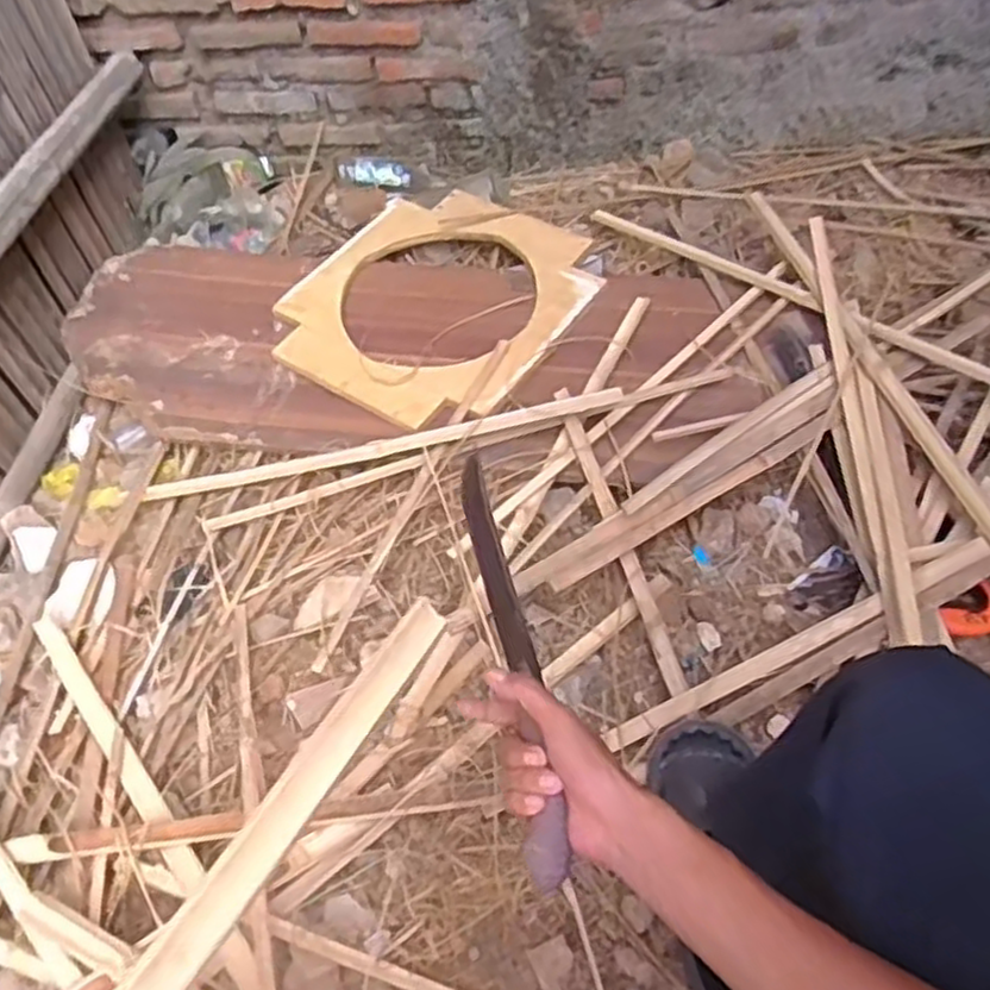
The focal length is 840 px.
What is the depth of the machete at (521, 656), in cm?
67.6
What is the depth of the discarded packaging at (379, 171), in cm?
171.3
